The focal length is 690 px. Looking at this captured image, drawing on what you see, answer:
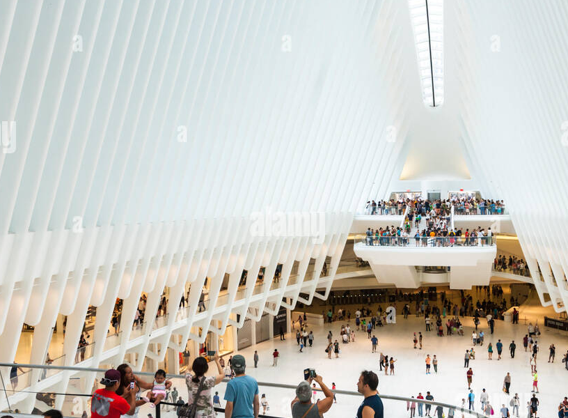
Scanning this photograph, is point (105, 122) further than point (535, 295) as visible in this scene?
No

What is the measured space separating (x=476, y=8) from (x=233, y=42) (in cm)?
1273

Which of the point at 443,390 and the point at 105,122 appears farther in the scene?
the point at 443,390

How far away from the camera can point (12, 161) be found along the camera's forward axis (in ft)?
39.6

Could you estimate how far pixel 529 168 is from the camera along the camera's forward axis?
27947 millimetres

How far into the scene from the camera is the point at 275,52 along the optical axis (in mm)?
20103

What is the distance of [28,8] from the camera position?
10.9m

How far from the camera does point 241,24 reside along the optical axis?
58.9 feet

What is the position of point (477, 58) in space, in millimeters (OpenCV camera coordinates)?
(8255, -6412, 29943)

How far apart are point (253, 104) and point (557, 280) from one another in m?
20.9

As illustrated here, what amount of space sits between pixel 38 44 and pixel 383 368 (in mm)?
22347

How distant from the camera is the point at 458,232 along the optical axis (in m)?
33.5

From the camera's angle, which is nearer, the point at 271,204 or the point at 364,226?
the point at 271,204

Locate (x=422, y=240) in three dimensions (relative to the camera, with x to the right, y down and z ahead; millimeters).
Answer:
(6702, 1547, 33379)

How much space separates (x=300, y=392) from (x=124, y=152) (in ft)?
34.9

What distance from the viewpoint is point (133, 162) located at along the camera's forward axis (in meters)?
15.6

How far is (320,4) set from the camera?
22464 millimetres

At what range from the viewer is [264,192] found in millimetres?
23335

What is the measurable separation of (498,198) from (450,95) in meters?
7.58

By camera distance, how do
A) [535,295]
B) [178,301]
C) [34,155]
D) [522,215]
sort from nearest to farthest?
[34,155] < [178,301] < [522,215] < [535,295]

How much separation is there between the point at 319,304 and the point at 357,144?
17.3 metres

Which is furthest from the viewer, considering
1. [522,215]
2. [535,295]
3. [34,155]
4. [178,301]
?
[535,295]

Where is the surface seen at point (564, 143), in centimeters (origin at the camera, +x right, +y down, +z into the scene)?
(847, -195, 2093)
